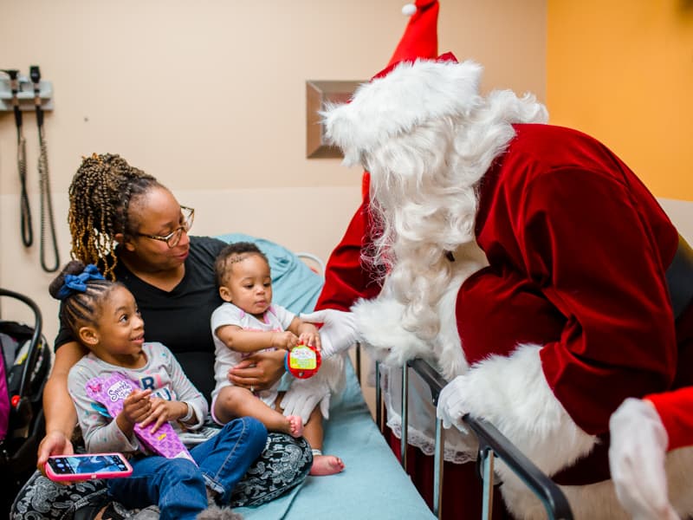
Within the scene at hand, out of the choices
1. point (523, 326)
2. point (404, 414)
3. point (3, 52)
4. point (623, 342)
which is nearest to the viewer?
point (623, 342)

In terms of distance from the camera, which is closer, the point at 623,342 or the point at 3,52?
the point at 623,342

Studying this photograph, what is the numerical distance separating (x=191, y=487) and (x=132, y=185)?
0.93m

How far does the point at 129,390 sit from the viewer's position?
1.69 metres

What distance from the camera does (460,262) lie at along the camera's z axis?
1579mm

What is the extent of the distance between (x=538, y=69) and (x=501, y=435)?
96.3 inches

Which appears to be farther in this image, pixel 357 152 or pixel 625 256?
pixel 357 152

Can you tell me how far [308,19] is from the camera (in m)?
3.01

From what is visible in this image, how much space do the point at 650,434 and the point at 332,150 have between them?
2349mm

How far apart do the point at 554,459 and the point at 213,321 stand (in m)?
1.09

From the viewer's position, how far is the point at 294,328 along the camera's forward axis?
2.04 m

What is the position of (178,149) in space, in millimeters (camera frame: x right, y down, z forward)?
(-804, -527, 3012)

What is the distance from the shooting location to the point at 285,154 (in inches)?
122

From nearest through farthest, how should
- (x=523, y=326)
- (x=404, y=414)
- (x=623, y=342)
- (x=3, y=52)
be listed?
1. (x=623, y=342)
2. (x=523, y=326)
3. (x=404, y=414)
4. (x=3, y=52)

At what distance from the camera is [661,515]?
0.95 meters

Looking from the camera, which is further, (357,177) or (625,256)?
(357,177)

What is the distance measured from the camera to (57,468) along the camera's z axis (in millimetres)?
1453

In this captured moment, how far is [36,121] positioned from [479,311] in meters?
2.38

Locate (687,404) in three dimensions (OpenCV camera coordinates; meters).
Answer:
(0.56, 0.24, 1.03)

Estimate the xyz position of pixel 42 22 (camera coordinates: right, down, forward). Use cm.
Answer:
(-137, -107, 285)

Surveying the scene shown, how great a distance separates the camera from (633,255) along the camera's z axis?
1.15 meters

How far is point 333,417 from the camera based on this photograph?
7.20 ft

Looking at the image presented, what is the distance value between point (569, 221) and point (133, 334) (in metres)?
1.17
